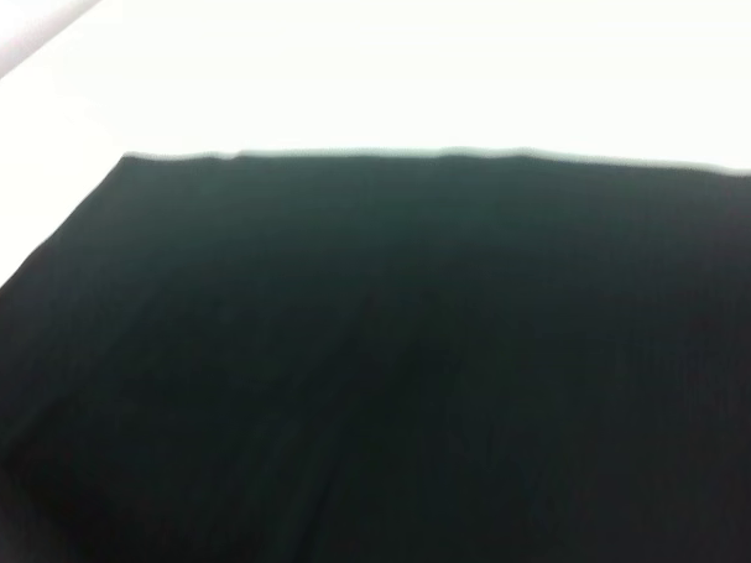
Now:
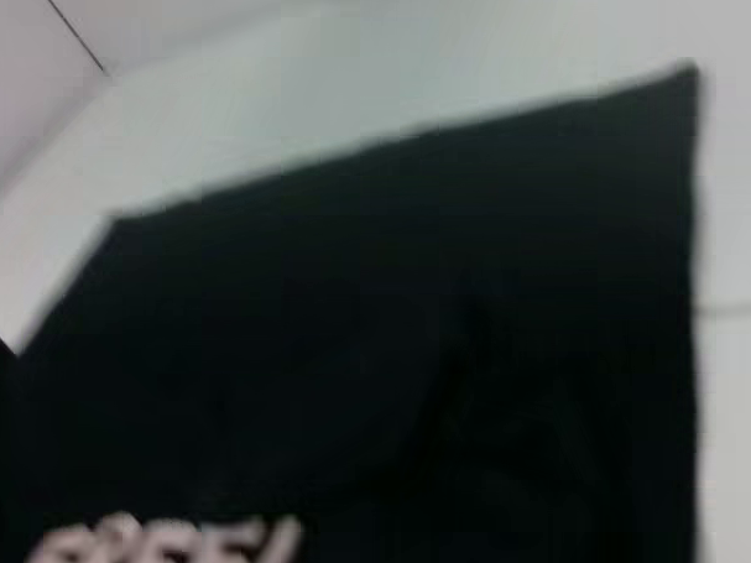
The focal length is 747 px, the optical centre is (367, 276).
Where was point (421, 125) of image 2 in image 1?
[500, 148]
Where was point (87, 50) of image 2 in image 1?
out of view
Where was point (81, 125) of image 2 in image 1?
[81, 24]
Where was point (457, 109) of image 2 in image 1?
[546, 142]
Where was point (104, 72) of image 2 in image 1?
out of view
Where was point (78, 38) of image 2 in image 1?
out of view
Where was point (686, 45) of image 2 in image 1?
out of view
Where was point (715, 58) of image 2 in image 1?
out of view
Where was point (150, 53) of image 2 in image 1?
out of view
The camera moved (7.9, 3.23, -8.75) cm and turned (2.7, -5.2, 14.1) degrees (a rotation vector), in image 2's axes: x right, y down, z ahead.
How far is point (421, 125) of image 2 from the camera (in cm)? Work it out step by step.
Same point in image 1: (500, 148)
Lens distortion: small
Corrected for the turn = (500, 148) rotated by (-2.7, 5.2, -14.1) degrees = (538, 145)
Parallax in x = 538 − 421 = 117 px
Pixels from centre = 538 − 367 = 171 px
Depth = (focal length × move right − pixels from centre × move ahead) ÷ parallax = (747 × 7.9 − 171 × (-8.75)) ÷ 117 = (5901.3 − (-1496.25)) ÷ 117 = 7397.55 ÷ 117 = 63.2 cm
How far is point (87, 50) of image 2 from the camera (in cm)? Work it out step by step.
Same point in image 1: out of view, so can't triangulate
Depth ≈ 109.3 cm
